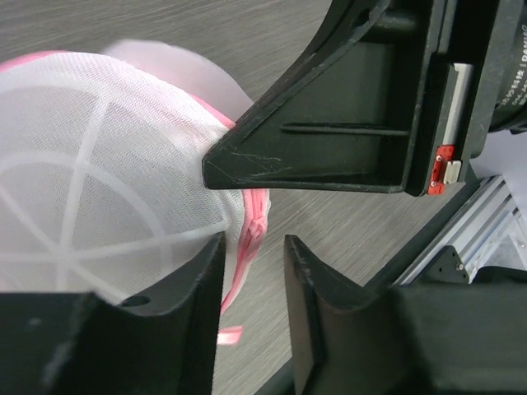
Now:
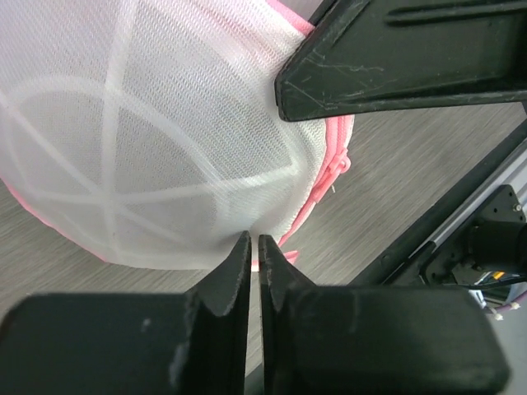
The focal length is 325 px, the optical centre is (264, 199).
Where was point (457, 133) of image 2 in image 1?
[404, 200]
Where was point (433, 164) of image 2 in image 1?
[383, 229]
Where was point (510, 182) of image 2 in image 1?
[453, 243]
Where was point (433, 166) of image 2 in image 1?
[383, 230]
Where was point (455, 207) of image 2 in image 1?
[405, 267]
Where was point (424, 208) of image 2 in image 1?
[376, 269]
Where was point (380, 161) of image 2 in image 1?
[334, 228]
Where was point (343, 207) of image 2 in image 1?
hidden
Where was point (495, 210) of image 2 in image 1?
[440, 269]
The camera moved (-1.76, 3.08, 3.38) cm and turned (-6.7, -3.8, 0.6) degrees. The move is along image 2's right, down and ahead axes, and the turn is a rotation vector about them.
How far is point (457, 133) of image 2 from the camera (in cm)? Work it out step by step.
In image 1: (404, 200)
Lens distortion: small
Without the rotation = (404, 200) rotated by (6.7, 3.8, -0.6) degrees = (431, 160)
Parallax in y = 160 - 133 = 27 px
Pixels from centre = 160 - 199 = -39 px
Depth = (focal length · move down - pixels from centre · move ahead) / parallax = (325 · 3.08 - (-39) · 3.38) / 27 = (1001 - (-131.82)) / 27 = 1132.82 / 27 = 42.0 cm
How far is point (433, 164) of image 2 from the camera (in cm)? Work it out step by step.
In image 1: (383, 229)
Lens distortion: small
Without the rotation = (383, 229) rotated by (6.7, 3.8, -0.6) degrees = (408, 190)
Parallax in y = 190 - 164 = 26 px
Pixels from centre = 190 - 199 = -9 px
Depth = (focal length · move down - pixels from centre · move ahead) / parallax = (325 · 3.08 - (-9) · 3.38) / 26 = (1001 - (-30.42)) / 26 = 1031.42 / 26 = 39.7 cm
